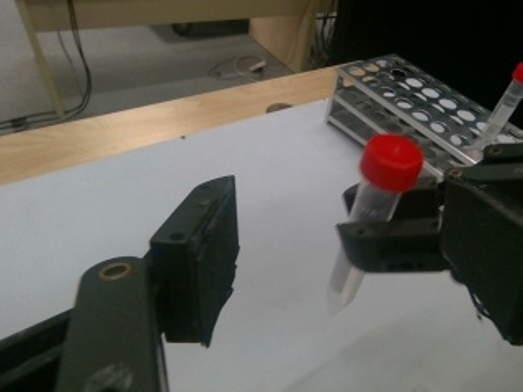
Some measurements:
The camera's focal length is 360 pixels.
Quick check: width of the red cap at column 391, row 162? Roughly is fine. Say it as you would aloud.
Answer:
twenty millimetres
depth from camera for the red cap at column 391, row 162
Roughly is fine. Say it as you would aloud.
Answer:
one hundred twenty-one millimetres
